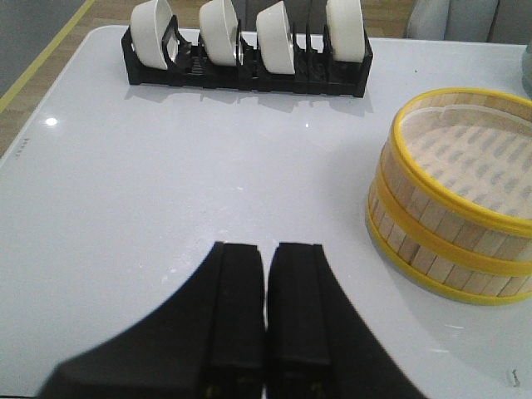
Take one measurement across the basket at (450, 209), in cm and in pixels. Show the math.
Physical size ≈ 24.1 cm
Edge pixels: (449, 89), (449, 297)
Size in pixels = 297 - 89 = 208 px
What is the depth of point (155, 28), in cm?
64.1
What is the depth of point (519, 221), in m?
0.34
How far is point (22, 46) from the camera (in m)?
2.19
